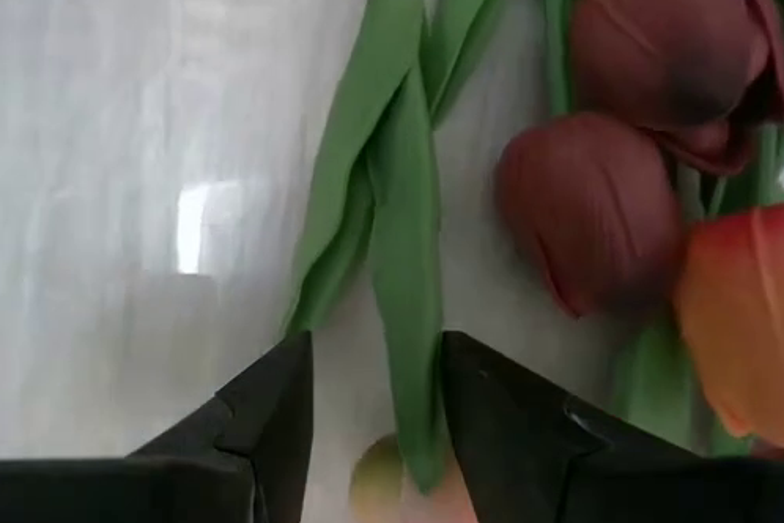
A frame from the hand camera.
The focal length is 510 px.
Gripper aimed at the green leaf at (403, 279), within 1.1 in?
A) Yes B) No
A
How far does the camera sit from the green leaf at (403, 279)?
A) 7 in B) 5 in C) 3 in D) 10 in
B
